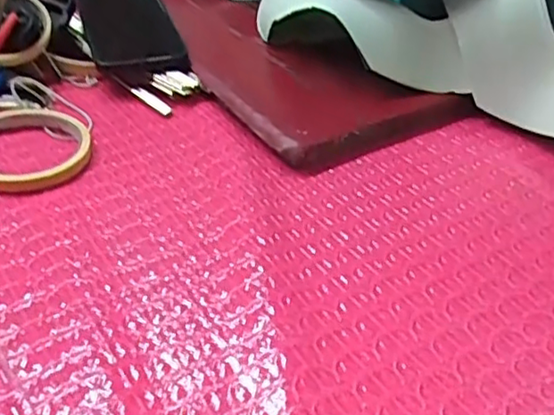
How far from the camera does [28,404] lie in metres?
0.30

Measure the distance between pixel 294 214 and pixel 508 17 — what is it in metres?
0.24

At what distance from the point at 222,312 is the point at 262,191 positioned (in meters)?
0.11

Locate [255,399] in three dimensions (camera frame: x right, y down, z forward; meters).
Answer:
(-0.010, 0.092, 0.315)

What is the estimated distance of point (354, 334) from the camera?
13.91 inches

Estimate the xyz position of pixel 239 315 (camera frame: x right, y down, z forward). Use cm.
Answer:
(-2.0, 5.9, 35.6)

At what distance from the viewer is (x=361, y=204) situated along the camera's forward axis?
0.45 meters

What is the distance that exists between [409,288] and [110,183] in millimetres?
211

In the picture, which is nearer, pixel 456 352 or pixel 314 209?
pixel 456 352

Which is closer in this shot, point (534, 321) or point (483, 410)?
point (483, 410)

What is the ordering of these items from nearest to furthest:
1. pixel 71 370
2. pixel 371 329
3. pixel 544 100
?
pixel 71 370 → pixel 371 329 → pixel 544 100

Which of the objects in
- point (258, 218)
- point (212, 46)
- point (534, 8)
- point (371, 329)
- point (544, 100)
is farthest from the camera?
point (212, 46)

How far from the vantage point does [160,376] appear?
1.061ft

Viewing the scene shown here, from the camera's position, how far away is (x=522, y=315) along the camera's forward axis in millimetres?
374

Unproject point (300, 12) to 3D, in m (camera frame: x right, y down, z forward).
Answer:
(0.019, -0.164, 0.551)

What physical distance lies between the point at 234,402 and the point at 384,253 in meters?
0.15

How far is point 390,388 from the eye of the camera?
327 millimetres

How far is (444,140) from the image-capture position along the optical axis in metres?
0.53

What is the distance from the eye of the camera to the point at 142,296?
0.37m

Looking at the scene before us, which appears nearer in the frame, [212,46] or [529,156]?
[529,156]

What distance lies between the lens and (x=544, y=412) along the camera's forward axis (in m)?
0.32

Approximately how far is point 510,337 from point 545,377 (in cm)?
2.9

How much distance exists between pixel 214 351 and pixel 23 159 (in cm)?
22.2
